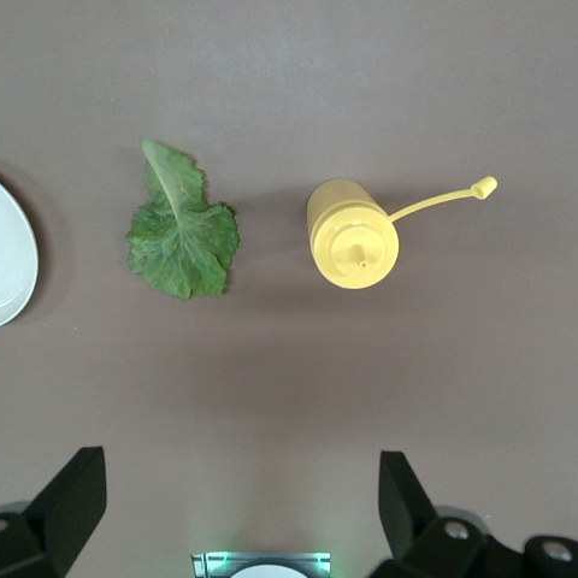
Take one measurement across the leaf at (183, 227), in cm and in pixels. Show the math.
True size ≈ 14.1 cm
Edge pixels: (173, 294), (194, 165)
Apparent size = √((194 - 173)² + (294 - 165)²) = 131 px
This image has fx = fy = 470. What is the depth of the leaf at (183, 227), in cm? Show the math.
Distance from the camera = focal length × true size / apparent size = 470 × 14.1 / 131 = 50.6 cm
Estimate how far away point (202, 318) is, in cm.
53.8
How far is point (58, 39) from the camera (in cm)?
44.4
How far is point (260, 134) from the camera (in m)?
0.47
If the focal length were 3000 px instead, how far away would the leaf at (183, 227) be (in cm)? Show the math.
Distance from the camera = focal length × true size / apparent size = 3000 × 14.1 / 131 = 322.9 cm
